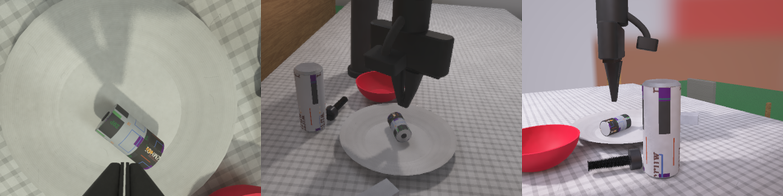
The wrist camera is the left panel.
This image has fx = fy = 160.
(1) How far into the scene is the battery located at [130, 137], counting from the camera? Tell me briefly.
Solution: Approximately 0.144m.
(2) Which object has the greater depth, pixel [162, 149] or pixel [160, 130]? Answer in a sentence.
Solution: Pixel [160, 130] is the farther one.
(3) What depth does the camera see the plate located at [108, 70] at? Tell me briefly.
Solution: Roughly 0.166m from the viewpoint.
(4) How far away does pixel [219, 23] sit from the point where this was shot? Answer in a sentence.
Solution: Its depth is about 0.164m.
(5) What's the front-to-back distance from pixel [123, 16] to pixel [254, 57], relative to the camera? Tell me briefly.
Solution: Around 0.023m, I think.
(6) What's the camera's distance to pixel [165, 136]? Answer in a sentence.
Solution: That's 0.179m.
